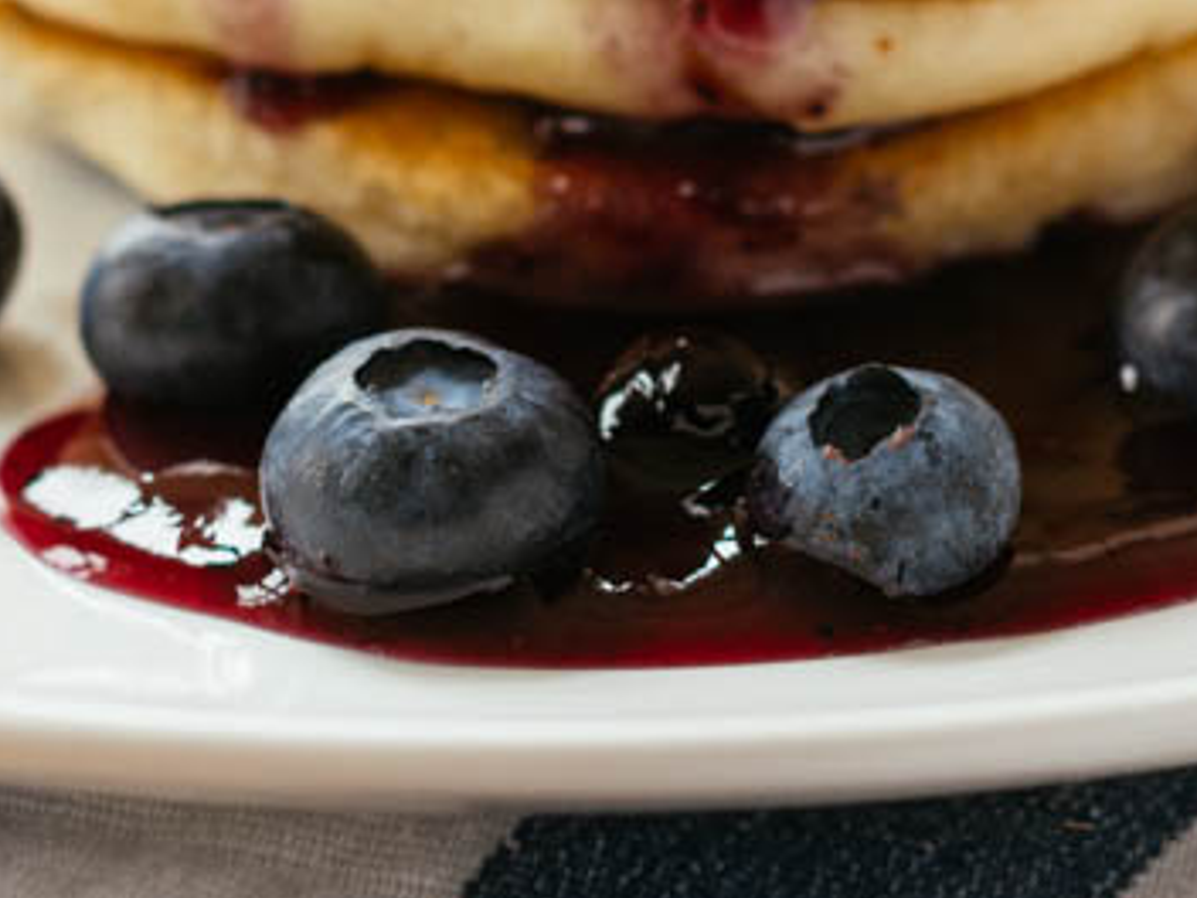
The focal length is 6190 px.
The blueberry @ (426, 471) measures 1.7 cm across.
The distance between the lens and the stack of pancakes is 34.9 cm.
